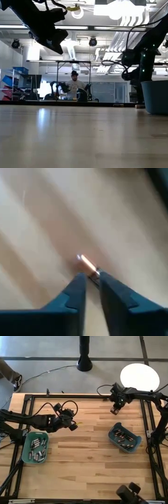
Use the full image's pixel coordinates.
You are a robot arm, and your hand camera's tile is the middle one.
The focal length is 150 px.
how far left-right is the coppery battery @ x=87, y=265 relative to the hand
0.4 cm to the left.
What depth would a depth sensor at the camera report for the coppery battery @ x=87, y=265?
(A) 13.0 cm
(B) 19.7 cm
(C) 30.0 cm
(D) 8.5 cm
(A)
